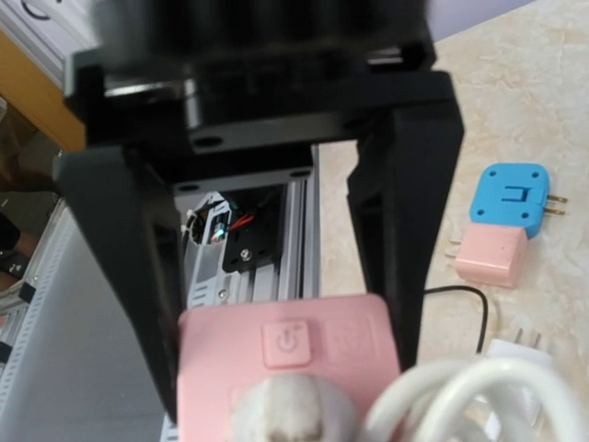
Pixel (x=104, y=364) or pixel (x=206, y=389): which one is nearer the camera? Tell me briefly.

Pixel (x=206, y=389), it seems.

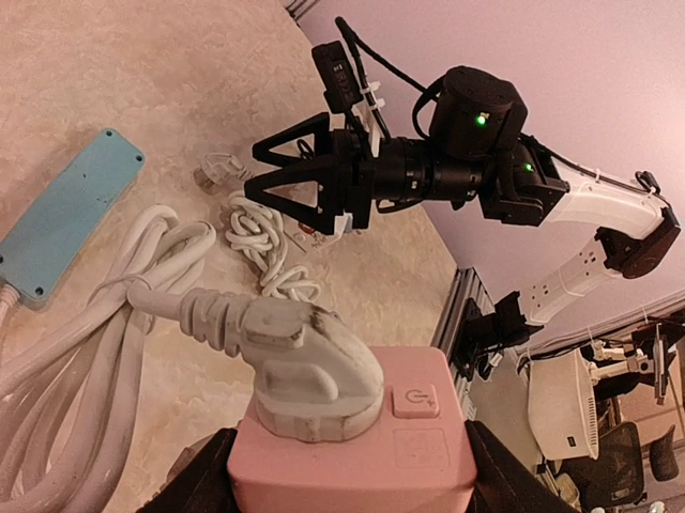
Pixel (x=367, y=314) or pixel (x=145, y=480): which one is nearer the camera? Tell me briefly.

Pixel (x=145, y=480), it seems.

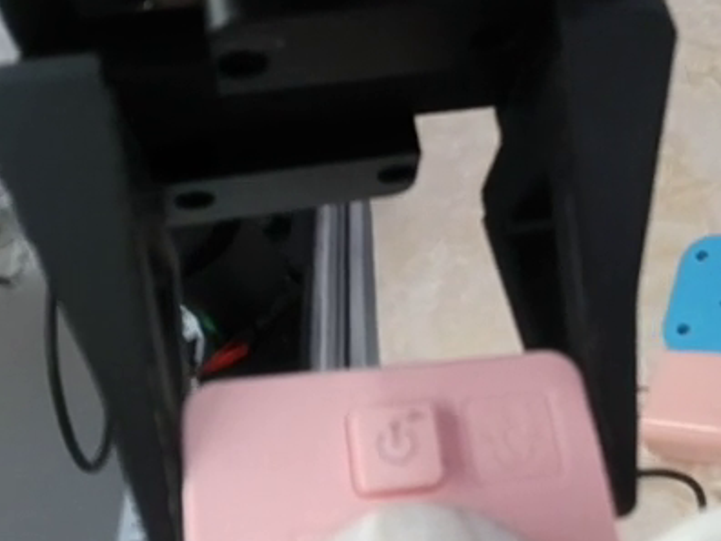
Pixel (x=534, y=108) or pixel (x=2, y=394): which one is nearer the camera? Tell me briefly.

Pixel (x=534, y=108), it seems.

